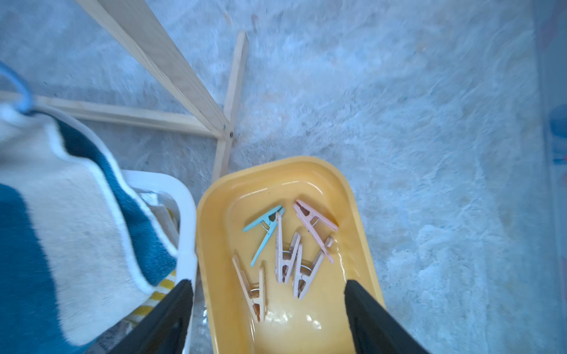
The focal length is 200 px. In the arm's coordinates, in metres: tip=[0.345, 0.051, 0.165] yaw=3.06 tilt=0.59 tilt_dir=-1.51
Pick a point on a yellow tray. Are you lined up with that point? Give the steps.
Yellow tray: pixel (209, 214)
Going straight down, the gripper lands at: (283, 238)
Offset right in the image ≈ -0.082 m
Offset up in the image ≈ 0.026 m
Image right, in the arm's axes = (cos(yaw), sin(yaw)) = (cos(3.06), sin(3.06)) = (-0.997, 0.082)
Image up, in the arm's axes = (-sin(yaw), cos(yaw)) = (-0.082, -0.997)
Move = offset right × image right + offset up × image up = -0.082 × (-0.997, 0.082) + 0.026 × (-0.082, -0.997) = (0.080, -0.033) m
Goal = tip + move = (0.345, 0.051) + (0.080, -0.033) = (0.425, 0.018) m
Length of the move = √(0.080² + (-0.033)²) = 0.087 m
Lined up (within 0.02 m)? 0.087 ≥ 0.02, so no
